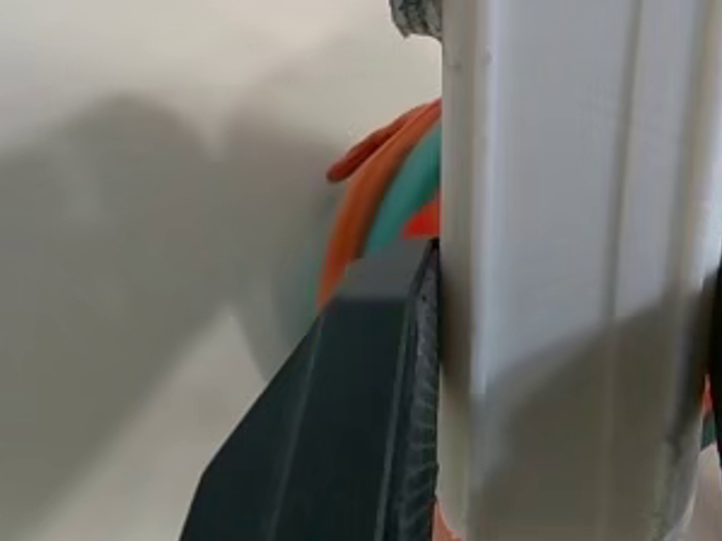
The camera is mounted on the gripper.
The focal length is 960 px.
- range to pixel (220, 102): 41.4 cm
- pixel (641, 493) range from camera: 9.7 cm
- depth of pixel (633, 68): 8.2 cm
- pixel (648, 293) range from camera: 8.8 cm
